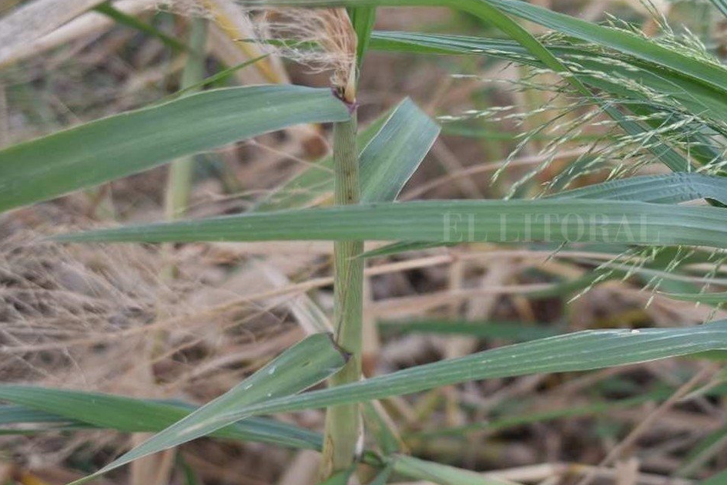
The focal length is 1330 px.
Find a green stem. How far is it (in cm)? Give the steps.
Location: (346, 304)
Endpoints: (342, 467), (349, 106)
Size in pixels = √((349 - 342)² + (467 - 106)²) = 361 px
Real size ≈ 12.9 cm
Distance = focal length × real size / size in pixels = 1330 × 12.9 / 361 = 47.5 cm
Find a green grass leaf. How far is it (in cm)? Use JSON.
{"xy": [494, 223], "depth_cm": 41.9}
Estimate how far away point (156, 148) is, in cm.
40.4
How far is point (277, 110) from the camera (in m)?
0.422
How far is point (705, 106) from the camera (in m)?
0.456
